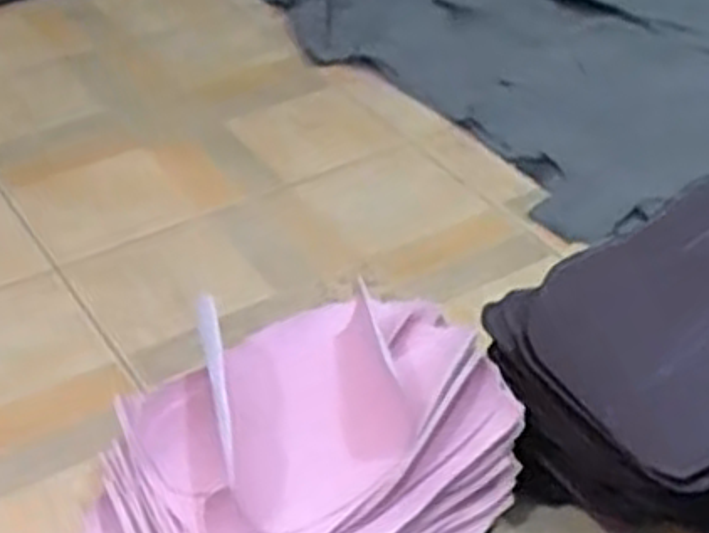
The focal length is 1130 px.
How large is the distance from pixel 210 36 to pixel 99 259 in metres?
0.447

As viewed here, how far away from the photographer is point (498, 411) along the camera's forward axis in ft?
2.497

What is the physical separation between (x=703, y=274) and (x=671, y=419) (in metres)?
0.152

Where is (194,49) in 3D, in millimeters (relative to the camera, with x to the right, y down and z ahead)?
(-194, -264, 1394)

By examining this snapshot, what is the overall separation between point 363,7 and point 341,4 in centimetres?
3.4

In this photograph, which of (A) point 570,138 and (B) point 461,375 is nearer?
(B) point 461,375

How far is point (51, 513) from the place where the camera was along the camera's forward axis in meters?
0.816

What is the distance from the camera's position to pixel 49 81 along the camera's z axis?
1354mm

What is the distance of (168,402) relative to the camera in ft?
2.546

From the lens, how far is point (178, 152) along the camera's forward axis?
4.019 ft

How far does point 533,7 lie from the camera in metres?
1.361

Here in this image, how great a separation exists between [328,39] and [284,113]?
0.159 m

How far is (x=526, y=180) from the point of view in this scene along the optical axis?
1.135 metres

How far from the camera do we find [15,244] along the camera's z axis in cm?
108.9

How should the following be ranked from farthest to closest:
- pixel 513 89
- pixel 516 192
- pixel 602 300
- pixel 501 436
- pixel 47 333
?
pixel 513 89 → pixel 516 192 → pixel 47 333 → pixel 602 300 → pixel 501 436

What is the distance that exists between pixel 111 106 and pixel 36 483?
1.788ft

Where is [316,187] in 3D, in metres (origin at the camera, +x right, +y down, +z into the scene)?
(-0.038, -0.080, 1.154)

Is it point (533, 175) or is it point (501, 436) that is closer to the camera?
point (501, 436)

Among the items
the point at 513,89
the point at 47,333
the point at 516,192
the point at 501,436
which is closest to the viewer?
the point at 501,436

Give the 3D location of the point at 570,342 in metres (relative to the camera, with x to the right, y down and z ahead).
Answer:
(0.154, 0.054, 0.798)

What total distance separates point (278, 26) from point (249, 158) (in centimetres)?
26.6

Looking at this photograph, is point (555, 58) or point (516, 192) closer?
point (516, 192)

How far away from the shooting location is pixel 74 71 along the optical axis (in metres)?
1.370
